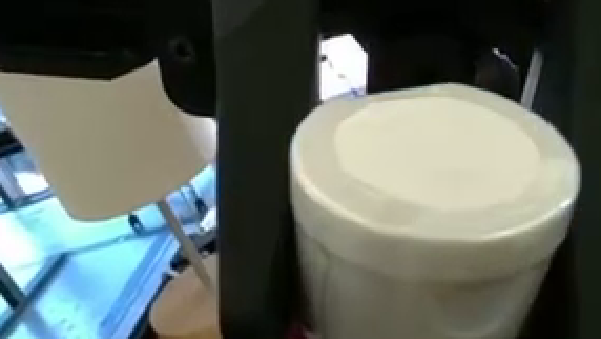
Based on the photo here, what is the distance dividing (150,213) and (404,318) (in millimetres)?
3373

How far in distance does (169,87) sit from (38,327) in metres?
2.86

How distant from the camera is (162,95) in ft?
1.85

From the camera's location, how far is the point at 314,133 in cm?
6.7

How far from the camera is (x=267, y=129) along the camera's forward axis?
0.07 m

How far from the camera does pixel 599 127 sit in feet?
0.24

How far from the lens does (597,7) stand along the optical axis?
0.08 metres

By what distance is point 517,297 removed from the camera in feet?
0.20

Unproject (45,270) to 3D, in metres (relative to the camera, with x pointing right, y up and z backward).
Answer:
(-1.204, -0.479, -3.201)

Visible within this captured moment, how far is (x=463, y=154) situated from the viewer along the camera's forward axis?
0.207 feet

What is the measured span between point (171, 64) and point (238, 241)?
0.07 m

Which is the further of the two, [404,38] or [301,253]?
[404,38]

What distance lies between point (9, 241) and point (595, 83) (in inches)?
159.02

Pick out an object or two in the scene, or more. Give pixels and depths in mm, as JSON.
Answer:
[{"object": "white cap", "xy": [429, 213], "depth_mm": 56}]

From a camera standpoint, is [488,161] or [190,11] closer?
[488,161]

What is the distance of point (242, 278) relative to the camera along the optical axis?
0.07 m

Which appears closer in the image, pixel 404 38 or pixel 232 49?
pixel 232 49

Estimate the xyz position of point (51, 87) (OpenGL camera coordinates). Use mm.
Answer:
(-194, 62, -546)
